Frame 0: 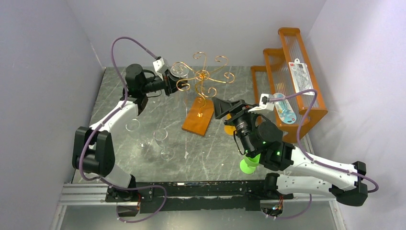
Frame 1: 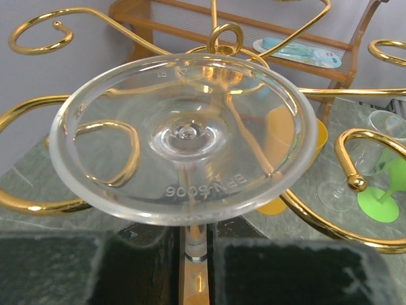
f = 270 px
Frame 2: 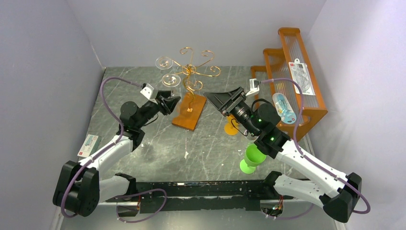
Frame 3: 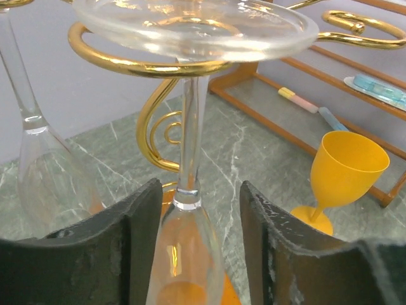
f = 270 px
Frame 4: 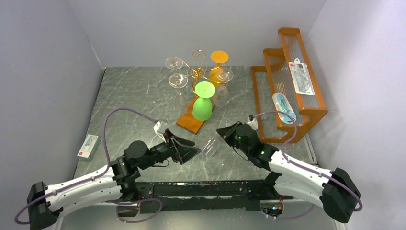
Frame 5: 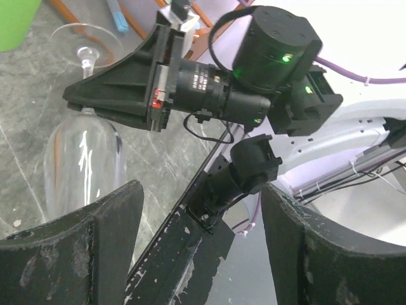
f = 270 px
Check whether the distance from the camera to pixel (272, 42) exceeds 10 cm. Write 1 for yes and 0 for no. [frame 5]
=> 1
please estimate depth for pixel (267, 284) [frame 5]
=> Roughly 50.7 cm
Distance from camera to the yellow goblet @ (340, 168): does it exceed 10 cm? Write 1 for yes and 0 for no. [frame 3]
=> 1
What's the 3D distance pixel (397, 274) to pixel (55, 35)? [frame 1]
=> Roughly 69.1 cm
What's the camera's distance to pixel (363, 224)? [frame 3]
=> Roughly 45.8 cm
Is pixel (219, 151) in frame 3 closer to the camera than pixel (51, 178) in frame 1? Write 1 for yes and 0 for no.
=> 0
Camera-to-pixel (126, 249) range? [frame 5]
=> Roughly 12.1 cm
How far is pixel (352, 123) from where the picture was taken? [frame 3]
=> Roughly 66.7 cm
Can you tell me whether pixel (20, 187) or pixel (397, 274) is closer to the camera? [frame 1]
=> Pixel (397, 274)
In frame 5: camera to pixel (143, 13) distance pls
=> Roughly 63.9 cm
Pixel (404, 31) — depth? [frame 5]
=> Roughly 56.0 cm
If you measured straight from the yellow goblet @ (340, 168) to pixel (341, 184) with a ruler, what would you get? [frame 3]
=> Roughly 2.6 cm
